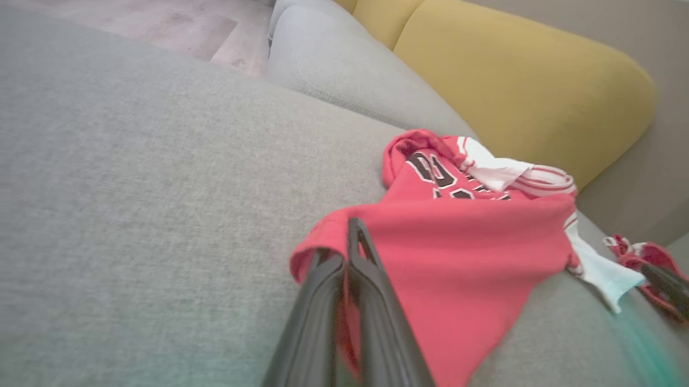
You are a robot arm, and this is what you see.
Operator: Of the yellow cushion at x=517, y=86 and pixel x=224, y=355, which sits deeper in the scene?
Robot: yellow cushion at x=517, y=86
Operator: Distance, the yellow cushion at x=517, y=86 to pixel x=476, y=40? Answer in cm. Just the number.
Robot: 30.4
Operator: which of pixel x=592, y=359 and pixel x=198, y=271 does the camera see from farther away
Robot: pixel x=592, y=359
